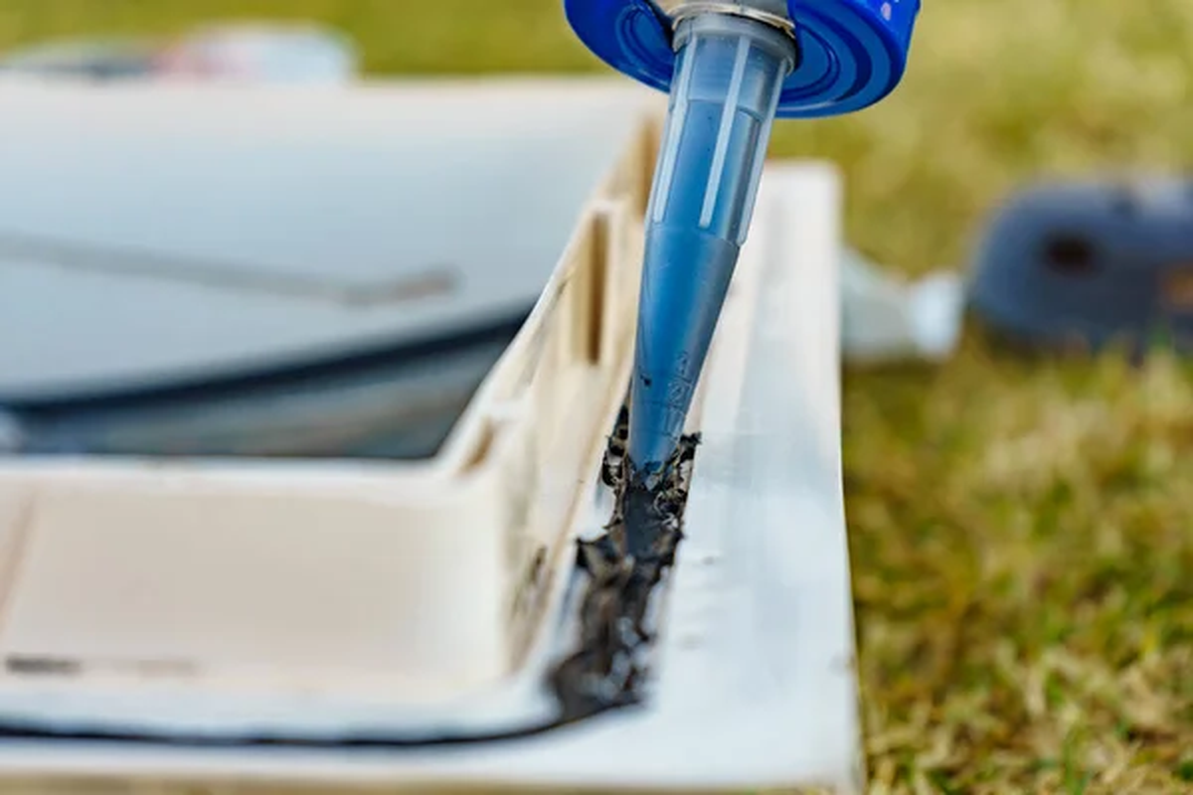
Report the longest visible dimension of the translucent plastic tube at (698, 213).
7.8 cm

